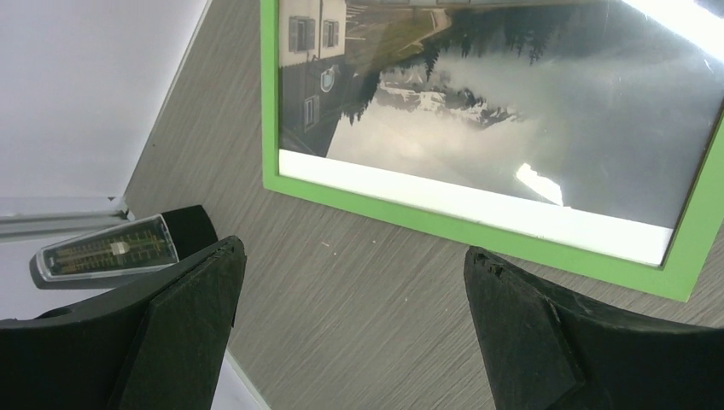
depth at the point at (374, 348) (cm)	43
measured depth of the point at (551, 363) (cm)	8
measured depth of the point at (108, 161) (cm)	62
